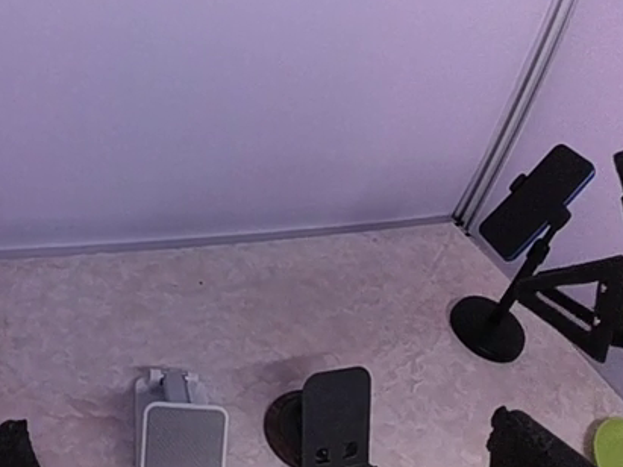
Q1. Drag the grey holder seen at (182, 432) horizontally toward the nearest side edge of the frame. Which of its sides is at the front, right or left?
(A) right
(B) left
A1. (B)

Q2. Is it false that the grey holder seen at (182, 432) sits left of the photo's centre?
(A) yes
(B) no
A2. (B)

